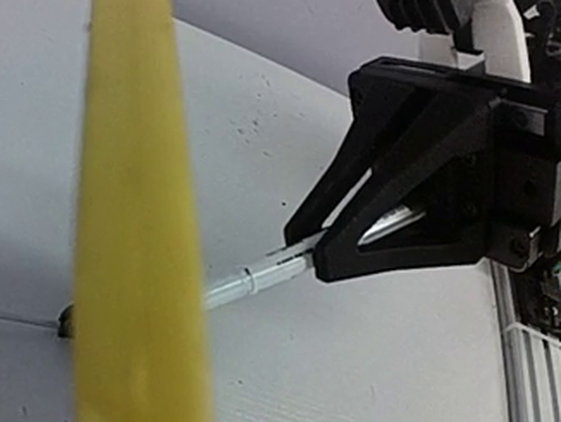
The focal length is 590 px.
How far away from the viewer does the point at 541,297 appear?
583 mm

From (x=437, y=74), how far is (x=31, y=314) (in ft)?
0.892

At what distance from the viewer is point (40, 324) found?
33.5 centimetres

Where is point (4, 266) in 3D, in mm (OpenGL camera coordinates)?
(-179, -36, -351)

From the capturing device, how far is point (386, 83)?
0.229 meters

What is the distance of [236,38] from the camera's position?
0.687 meters

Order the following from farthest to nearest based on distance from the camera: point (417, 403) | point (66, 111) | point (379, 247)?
point (66, 111) → point (417, 403) → point (379, 247)

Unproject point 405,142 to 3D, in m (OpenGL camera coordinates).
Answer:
(0.044, 0.024, -0.205)

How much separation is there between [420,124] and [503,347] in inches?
15.79

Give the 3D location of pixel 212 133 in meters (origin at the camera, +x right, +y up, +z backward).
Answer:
(-0.062, 0.071, -0.535)

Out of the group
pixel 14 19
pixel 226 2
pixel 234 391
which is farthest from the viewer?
pixel 226 2

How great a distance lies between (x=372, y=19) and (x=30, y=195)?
17.37 inches

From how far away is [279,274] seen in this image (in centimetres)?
18.6

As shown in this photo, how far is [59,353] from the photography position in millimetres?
329

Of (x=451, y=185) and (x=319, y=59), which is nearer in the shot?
(x=451, y=185)

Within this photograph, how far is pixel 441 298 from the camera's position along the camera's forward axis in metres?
0.532

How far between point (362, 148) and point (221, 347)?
22.2 centimetres

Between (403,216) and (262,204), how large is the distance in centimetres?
28.7

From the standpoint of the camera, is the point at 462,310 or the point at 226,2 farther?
the point at 226,2

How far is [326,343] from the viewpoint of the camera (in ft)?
1.424

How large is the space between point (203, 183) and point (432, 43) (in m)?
0.283

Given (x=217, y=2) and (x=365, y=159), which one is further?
(x=217, y=2)

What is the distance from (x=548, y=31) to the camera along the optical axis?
0.247 metres
